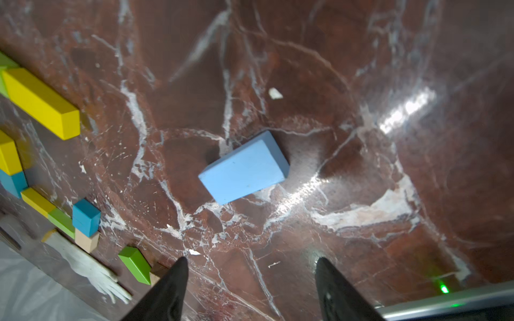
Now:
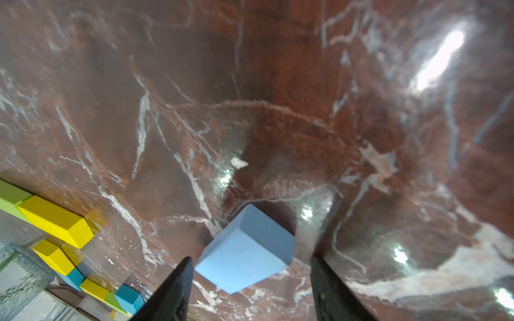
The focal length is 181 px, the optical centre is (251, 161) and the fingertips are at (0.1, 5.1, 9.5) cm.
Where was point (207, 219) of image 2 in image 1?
[223, 138]
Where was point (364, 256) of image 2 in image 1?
[331, 190]
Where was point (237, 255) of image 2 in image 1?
[247, 164]
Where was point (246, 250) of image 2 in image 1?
[258, 159]
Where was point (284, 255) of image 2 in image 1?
[283, 171]
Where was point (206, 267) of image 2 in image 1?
[212, 174]
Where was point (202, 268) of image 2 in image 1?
[208, 175]
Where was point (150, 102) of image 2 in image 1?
[227, 19]
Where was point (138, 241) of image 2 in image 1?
[134, 150]
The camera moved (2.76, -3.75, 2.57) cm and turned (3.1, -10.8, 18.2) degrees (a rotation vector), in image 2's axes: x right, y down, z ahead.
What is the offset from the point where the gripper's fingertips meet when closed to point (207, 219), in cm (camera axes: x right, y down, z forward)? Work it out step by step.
Same point in image 1: (223, 138)
Lens distortion: small, but non-square pixels can throw off triangulation
Depth by eye ≈ 10.7 cm
Right of the camera ≈ -2.6 cm
Down from the camera ≈ 3.2 cm
Offset = (right, down, depth) − fingertips = (-2.6, 3.2, 10.7) − (0.1, 5.1, 9.5) = (-2.7, -1.9, 1.2) cm
Between the fingers? no
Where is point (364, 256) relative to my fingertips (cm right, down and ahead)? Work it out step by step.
Same point in image 1: (331, 190)
Lens distortion: small
Without the rotation = (331, 190) rotated by (-3.1, 10.8, -18.2) degrees = (384, 168)
Shift in y = 168 − 256 = -88 px
Pixels from centre = 168 − 161 = 7 px
Depth = (focal length × move down − pixels from centre × move ahead) / shift = (181 × (-3.75) − 7 × 2.57) / (-88) = (-678.75 − 17.99) / (-88) = -696.74 / (-88) = 7.9 cm
Right of the camera ≈ 5.0 cm
Down from the camera ≈ 3.9 cm
Offset = (right, down, depth) − fingertips = (5.0, 3.9, 7.9) − (0.1, 5.1, 9.5) = (4.9, -1.2, -1.6) cm
Between the fingers? maybe
